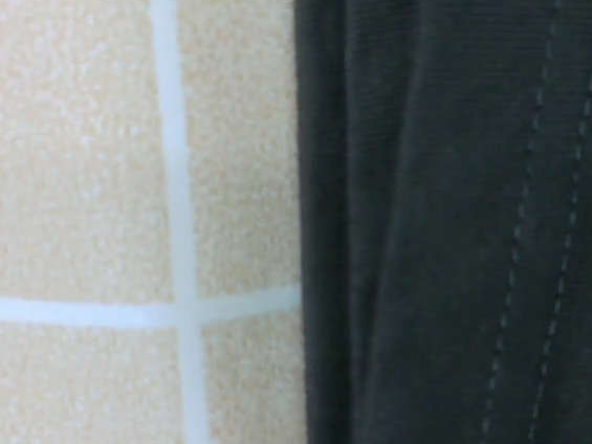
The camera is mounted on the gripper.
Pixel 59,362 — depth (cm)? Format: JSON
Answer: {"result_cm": 11}
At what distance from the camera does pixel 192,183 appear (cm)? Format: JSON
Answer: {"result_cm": 11}
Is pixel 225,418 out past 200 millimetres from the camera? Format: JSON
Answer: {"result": false}
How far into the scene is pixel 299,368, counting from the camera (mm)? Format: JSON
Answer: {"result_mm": 110}
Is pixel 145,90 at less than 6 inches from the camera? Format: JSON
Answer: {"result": true}
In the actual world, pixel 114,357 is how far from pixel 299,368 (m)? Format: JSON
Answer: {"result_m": 0.02}
